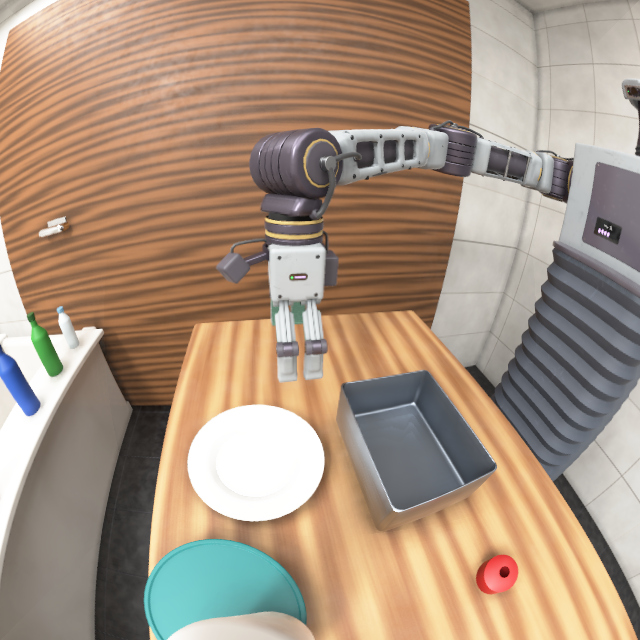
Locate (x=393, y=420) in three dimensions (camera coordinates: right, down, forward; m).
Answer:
(0.120, 0.164, 0.417)

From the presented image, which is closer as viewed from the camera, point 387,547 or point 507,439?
point 387,547

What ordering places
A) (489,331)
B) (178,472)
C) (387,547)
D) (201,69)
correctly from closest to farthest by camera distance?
1. (387,547)
2. (178,472)
3. (201,69)
4. (489,331)

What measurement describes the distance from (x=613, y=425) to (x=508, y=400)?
0.97 m

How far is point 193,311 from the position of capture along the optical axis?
1.09 metres

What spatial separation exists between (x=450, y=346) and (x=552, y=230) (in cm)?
96.3

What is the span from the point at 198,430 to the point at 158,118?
1.01 meters

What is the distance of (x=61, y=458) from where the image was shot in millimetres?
588

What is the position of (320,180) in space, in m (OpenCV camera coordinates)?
(0.000, -0.130, 0.234)

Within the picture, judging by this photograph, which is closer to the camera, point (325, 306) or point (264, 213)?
point (264, 213)

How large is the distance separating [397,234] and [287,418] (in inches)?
37.65

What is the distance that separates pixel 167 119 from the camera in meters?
0.68

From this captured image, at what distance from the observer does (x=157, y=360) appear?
3.861 feet

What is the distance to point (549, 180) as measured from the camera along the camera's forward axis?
43.6 centimetres

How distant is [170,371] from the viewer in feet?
4.02

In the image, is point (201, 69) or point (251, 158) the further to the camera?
point (201, 69)

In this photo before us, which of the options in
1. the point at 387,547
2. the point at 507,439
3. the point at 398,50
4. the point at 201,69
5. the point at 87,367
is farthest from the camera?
the point at 87,367

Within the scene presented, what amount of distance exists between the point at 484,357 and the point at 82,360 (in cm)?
228.7

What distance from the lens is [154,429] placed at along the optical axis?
1.19 meters

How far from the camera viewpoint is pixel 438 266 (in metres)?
1.23

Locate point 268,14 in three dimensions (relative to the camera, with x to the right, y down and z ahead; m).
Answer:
(-0.185, -1.100, 0.531)

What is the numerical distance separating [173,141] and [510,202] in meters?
1.64

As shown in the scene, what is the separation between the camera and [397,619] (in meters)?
0.16
